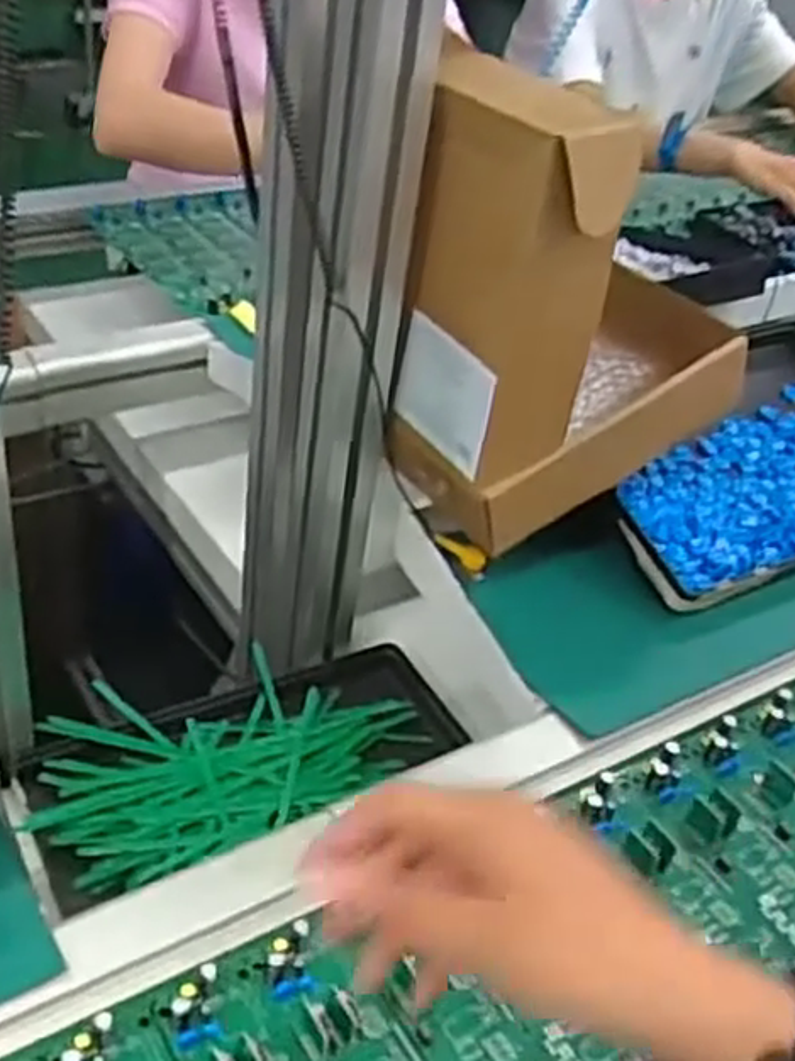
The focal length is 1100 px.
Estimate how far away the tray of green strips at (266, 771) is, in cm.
72.6
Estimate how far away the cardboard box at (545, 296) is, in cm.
67.2
